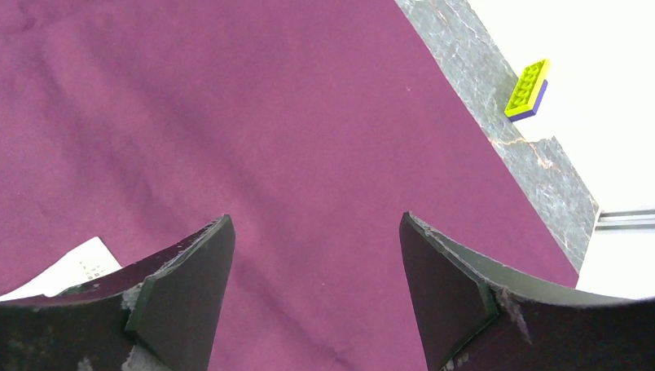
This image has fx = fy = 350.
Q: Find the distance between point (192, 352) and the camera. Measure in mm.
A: 101 mm
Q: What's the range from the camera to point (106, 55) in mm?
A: 231 mm
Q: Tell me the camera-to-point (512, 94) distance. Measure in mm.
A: 468 mm
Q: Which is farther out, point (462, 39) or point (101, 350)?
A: point (462, 39)
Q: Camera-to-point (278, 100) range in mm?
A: 292 mm
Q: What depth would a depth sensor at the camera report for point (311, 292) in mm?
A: 280 mm
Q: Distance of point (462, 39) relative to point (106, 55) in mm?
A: 384 mm
